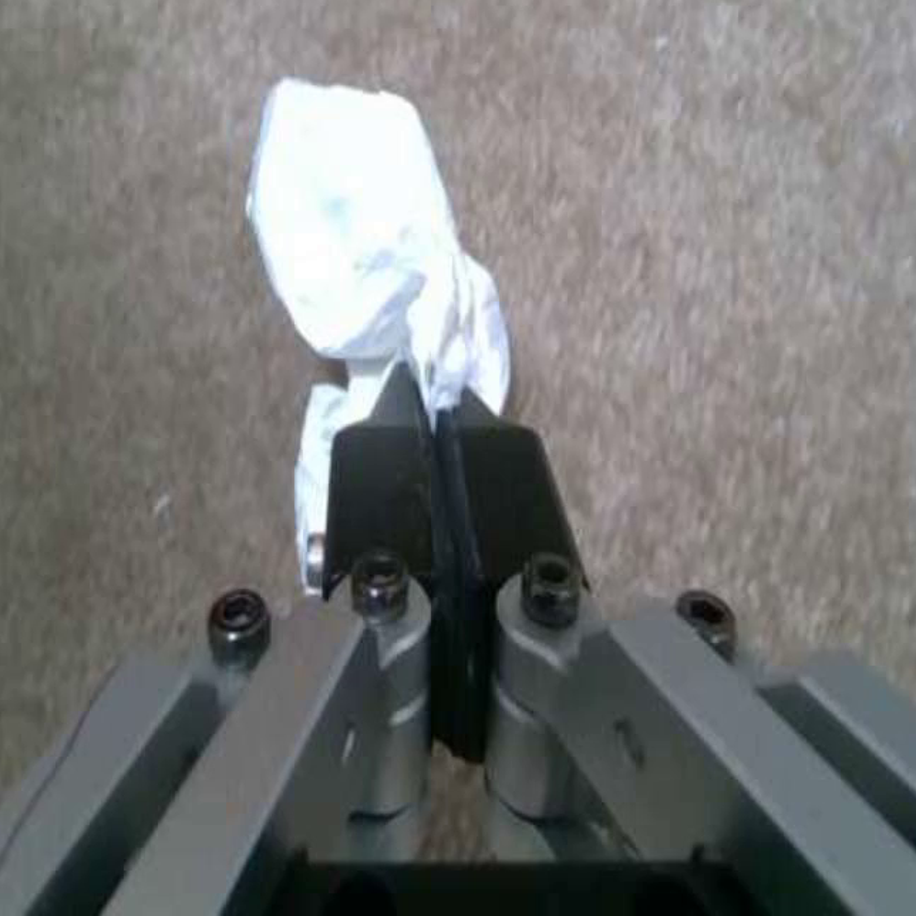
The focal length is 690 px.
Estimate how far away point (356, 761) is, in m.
0.082
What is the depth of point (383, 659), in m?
0.088
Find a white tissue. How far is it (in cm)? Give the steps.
Position in the image: (379, 288)
Endpoints: (296, 324), (496, 294)
Span in the image = √((496 − 296)² + (324 − 294)²) = 202 px
Actual span ≈ 4.3 cm
Distance from the camera = focal length × actual span ÷ span in the image = 690 × 4.3 ÷ 202 = 14.7 cm
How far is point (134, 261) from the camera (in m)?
0.174
